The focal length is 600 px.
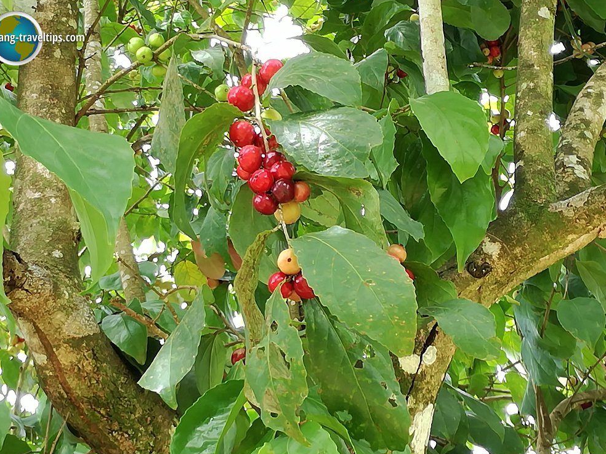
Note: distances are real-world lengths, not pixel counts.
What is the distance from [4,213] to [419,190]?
1.71 ft

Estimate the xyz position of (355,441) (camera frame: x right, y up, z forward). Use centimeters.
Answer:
(4, -17, 48)

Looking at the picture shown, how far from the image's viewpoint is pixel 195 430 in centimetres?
49

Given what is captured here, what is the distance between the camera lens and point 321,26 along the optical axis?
1.40 metres

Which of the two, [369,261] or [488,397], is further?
[488,397]

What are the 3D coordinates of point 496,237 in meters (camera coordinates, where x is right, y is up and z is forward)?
(0.24, -0.01, 0.75)

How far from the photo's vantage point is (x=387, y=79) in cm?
101

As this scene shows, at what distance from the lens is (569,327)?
3.31 ft

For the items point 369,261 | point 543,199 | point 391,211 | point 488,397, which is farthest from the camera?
point 488,397

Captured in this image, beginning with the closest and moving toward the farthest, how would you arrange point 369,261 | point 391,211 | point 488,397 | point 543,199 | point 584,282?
point 369,261 → point 391,211 → point 543,199 → point 584,282 → point 488,397

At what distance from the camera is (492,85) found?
1.30 meters

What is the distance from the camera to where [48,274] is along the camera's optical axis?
0.67 meters

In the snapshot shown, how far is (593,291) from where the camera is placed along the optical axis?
1120mm

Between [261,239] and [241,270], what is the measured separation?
0.10 feet

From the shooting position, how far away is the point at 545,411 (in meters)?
1.47

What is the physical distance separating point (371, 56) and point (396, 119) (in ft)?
0.55

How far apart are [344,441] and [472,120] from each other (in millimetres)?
298

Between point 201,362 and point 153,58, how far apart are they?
18.3 inches

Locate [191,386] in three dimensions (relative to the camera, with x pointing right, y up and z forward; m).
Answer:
(-0.15, -0.21, 0.80)

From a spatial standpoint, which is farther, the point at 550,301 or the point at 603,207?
the point at 550,301

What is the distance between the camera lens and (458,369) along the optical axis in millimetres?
1730

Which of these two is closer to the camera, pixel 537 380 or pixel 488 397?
pixel 537 380

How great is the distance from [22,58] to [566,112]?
3.43 feet
